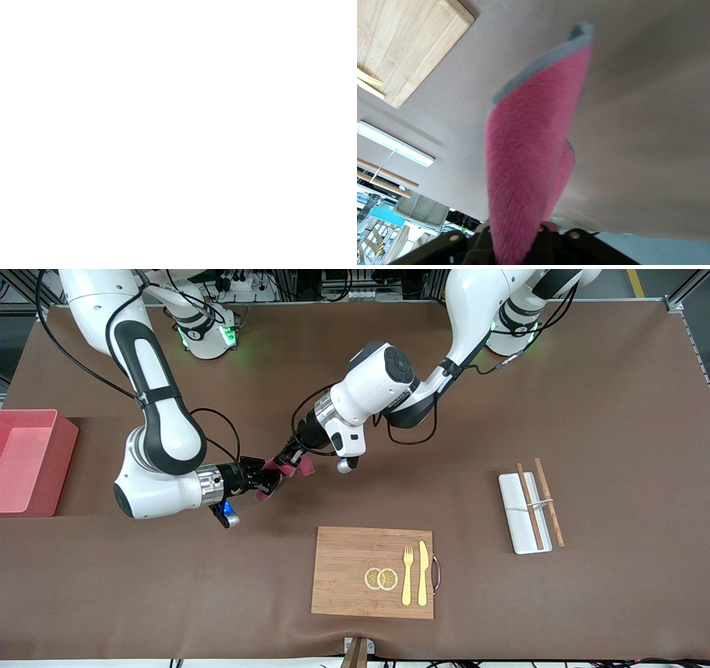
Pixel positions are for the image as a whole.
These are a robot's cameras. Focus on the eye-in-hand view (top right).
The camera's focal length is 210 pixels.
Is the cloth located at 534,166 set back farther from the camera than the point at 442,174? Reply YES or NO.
NO
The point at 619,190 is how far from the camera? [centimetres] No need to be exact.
54 cm, roughly.
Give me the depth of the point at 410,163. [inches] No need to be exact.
34 in or so.
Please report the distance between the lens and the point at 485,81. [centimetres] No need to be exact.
It's roughly 35 cm from the lens.
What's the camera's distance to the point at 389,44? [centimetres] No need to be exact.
32 cm, roughly.
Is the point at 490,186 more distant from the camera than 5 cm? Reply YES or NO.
YES
